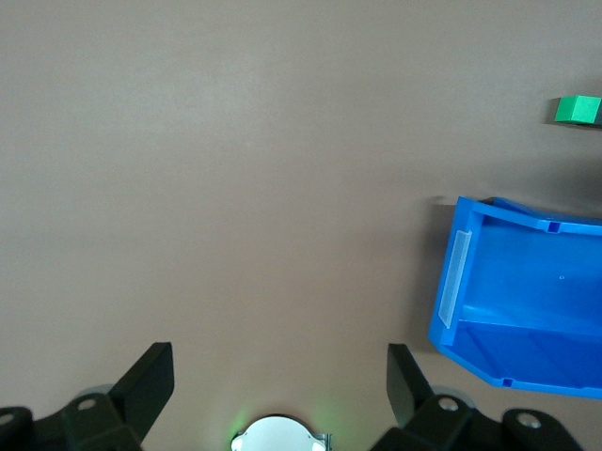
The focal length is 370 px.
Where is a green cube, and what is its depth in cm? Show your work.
Pixel: (576, 110)
Opposite edges: (578, 95), (578, 123)
Size in pixels = 123 − 95 = 28 px
Actual size ≈ 3.8 cm
Depth = focal length × actual size / size in pixels = 370 × 3.8 / 28 = 50.2 cm
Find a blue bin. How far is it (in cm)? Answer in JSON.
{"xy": [451, 283], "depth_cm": 55.8}
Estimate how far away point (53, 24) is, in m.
0.552
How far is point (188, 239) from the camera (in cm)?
62.9
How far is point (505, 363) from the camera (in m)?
0.542
